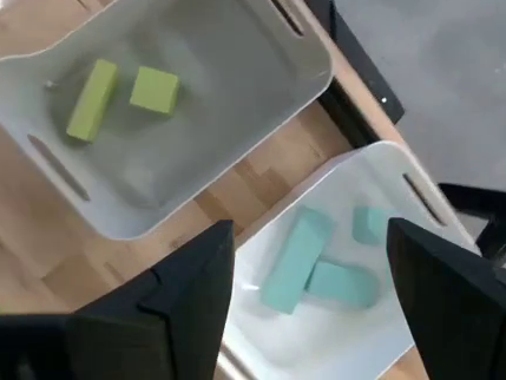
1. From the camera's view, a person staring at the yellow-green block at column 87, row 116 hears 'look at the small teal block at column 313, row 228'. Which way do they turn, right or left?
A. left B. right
B
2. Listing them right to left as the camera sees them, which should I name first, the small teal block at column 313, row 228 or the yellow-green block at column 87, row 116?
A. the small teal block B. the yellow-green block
A
